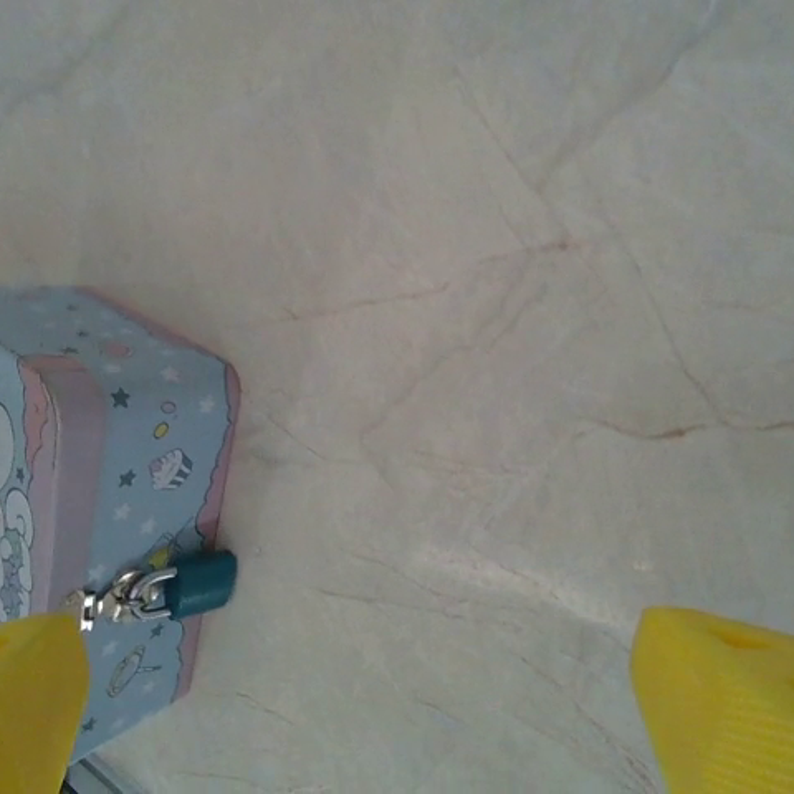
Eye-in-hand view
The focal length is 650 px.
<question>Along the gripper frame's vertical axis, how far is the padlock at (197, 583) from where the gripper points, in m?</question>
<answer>down: 0.101</answer>
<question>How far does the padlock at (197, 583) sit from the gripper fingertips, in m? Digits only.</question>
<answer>0.171</answer>
